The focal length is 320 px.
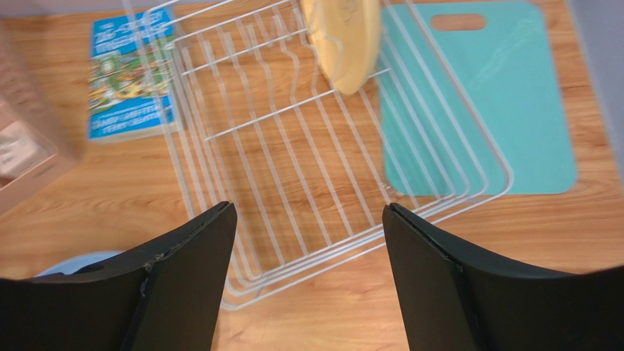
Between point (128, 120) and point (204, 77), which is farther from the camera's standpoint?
point (204, 77)

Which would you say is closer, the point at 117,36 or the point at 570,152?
the point at 570,152

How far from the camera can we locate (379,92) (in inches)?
17.82

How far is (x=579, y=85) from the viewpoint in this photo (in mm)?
443

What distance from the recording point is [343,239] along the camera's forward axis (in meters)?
0.404

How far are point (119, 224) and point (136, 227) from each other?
0.025 meters

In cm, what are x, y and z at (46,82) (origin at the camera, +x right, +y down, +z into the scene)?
(-40.7, -14.4, 48.4)

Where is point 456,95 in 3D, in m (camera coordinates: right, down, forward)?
(0.212, -0.112, 0.445)

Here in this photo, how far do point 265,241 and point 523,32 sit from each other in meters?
0.487

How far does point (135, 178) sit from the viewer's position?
43.9 centimetres

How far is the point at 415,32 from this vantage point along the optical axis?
1.555 ft

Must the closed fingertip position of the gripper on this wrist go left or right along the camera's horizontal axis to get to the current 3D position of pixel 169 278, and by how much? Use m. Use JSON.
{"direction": "left", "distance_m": 0.037}

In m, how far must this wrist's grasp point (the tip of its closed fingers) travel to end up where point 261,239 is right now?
0.275

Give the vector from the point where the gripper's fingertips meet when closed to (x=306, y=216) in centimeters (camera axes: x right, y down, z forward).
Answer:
(-0.1, 3.8, 26.5)

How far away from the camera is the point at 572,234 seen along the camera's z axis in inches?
15.44

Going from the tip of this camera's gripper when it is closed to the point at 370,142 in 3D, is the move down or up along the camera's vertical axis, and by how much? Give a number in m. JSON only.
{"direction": "up", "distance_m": 0.062}

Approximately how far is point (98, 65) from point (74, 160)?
0.145 metres

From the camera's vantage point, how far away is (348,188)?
1.380 feet

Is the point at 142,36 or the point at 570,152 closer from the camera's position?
the point at 570,152

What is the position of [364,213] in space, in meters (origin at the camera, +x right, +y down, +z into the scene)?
(0.074, 0.051, 0.411)

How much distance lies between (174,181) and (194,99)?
12.5cm

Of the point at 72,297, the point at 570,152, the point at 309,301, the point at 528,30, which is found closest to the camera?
the point at 72,297

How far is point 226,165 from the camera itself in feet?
1.433

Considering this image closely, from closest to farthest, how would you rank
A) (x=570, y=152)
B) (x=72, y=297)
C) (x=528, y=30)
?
(x=72, y=297)
(x=570, y=152)
(x=528, y=30)

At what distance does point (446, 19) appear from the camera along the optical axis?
0.479 m

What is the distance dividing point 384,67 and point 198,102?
0.915 ft

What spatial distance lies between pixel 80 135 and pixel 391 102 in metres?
0.457
